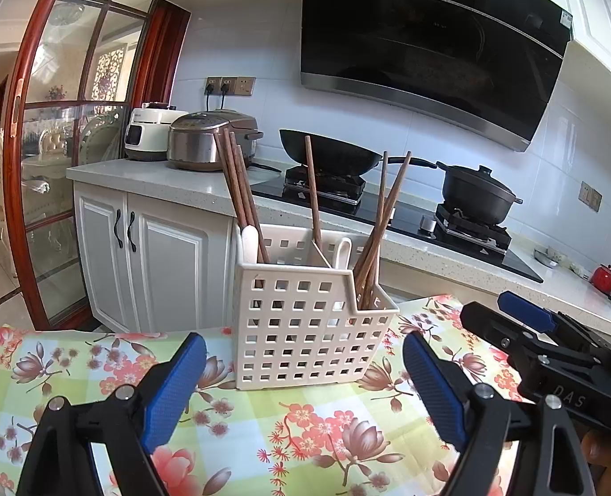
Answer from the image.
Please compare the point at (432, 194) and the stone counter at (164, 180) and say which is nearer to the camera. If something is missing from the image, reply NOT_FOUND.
The stone counter at (164, 180).
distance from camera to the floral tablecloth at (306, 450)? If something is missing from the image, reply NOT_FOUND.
7.5 inches.
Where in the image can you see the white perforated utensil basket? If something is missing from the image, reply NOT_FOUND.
(311, 326)
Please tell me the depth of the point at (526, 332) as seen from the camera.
4.3 inches.
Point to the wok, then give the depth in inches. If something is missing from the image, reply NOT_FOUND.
(328, 153), 26.3 inches
